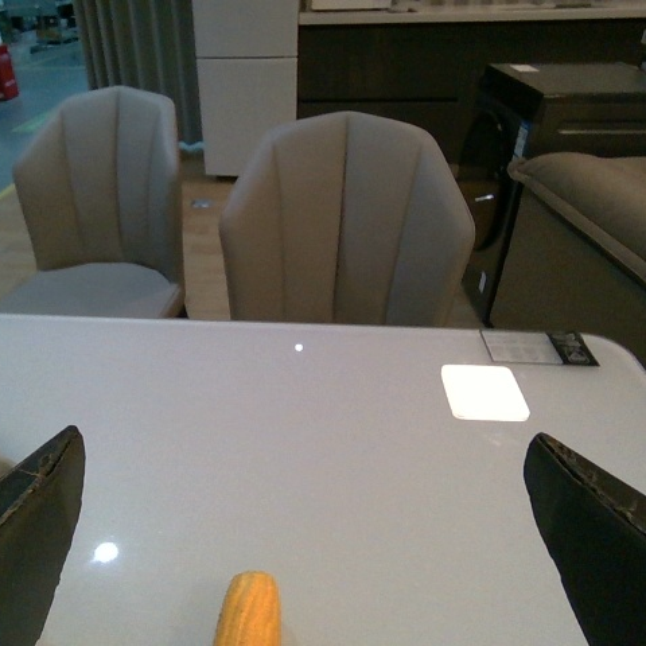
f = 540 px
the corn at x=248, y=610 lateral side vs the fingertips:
left
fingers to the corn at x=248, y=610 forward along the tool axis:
14.5 cm
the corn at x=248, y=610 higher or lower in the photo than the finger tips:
lower
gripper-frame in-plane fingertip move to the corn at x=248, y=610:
left: 1.7 cm; down: 28.1 cm
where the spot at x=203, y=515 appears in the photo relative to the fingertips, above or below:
below
